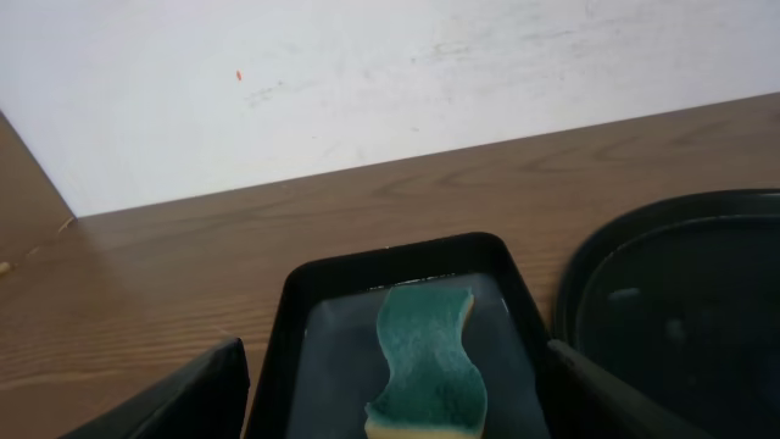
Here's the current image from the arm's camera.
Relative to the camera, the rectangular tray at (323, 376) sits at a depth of 29cm.
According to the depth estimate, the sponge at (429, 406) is 23cm from the camera.
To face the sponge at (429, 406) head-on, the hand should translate 2cm to the right and 12cm down.
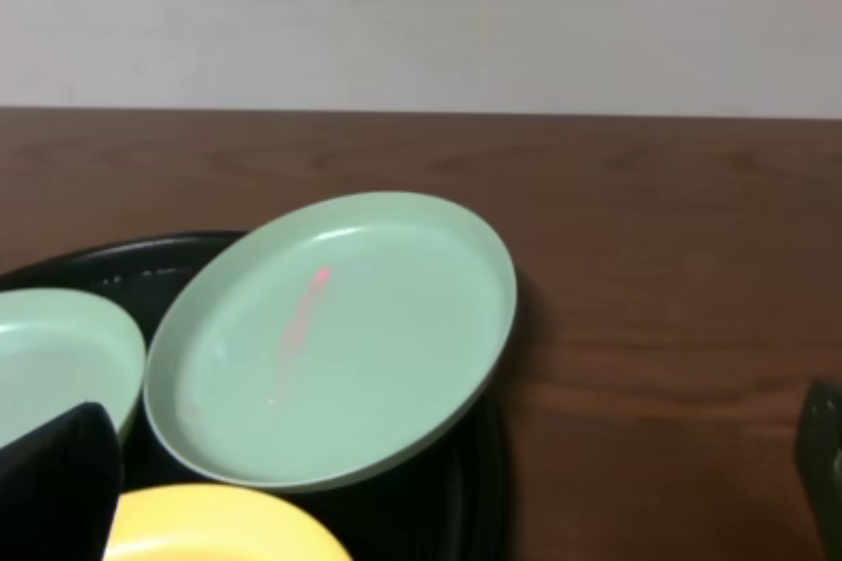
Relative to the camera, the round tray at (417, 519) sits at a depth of 27cm.
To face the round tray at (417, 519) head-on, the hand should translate 1cm to the left and 16cm down.
